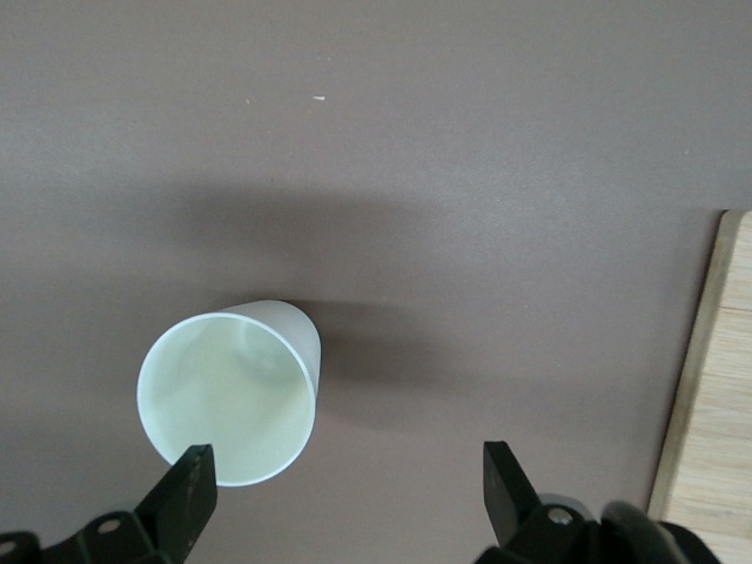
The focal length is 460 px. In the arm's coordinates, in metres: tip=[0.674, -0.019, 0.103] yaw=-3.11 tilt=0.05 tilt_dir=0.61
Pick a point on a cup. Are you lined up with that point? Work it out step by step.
Cup: pixel (241, 347)
Spot straight below the gripper: (366, 361)
Offset right in the picture: about -0.072 m
Offset up in the picture: about 0.009 m
Picture right, in the arm's axes = (cos(yaw), sin(yaw)) = (cos(-3.11), sin(-3.11)) = (-1.000, -0.032)
Picture up, in the arm's axes = (-sin(yaw), cos(yaw)) = (0.032, -1.000)
Move = offset right * picture right + offset up * picture up = -0.072 * (-1.000, -0.032) + 0.009 * (0.032, -1.000) = (0.072, -0.007) m
New position = tip + move = (0.674, -0.019) + (0.072, -0.007) = (0.746, -0.026) m
Distance to move = sqrt(0.072^2 + (-0.007)^2) = 0.072 m
Lined up (within 0.02 m)? 0.072 >= 0.02, so no
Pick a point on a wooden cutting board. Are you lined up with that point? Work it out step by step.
Wooden cutting board: pixel (703, 481)
Spot straight below the gripper: (366, 361)
Offset right in the picture: about 0.192 m
Offset up in the picture: about -0.068 m
Picture right, in the arm's axes = (cos(yaw), sin(yaw)) = (cos(-3.11), sin(-3.11)) = (-1.000, -0.032)
Picture up, in the arm's axes = (-sin(yaw), cos(yaw)) = (0.032, -1.000)
Move = offset right * picture right + offset up * picture up = 0.192 * (-1.000, -0.032) + (-0.068) * (0.032, -1.000) = (-0.194, 0.062) m
New position = tip + move = (0.674, -0.019) + (-0.194, 0.062) = (0.480, 0.043) m
Distance to move = sqrt((-0.194)^2 + 0.062^2) = 0.204 m
Lined up (within 0.02 m)? 0.204 >= 0.02, so no
